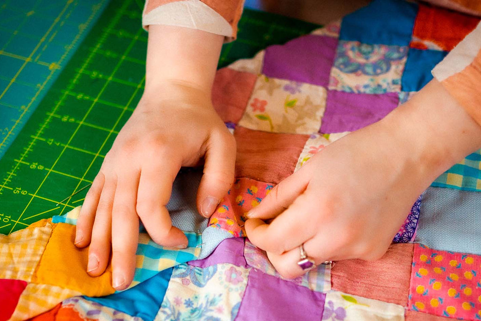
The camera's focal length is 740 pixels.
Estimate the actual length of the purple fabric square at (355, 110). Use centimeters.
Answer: Around 7.2 cm long.
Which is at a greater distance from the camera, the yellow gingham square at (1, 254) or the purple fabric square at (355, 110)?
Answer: The purple fabric square, by depth.
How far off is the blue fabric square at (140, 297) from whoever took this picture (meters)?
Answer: About 0.548 m.
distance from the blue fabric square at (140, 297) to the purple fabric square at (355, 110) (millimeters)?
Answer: The distance is about 268 mm.
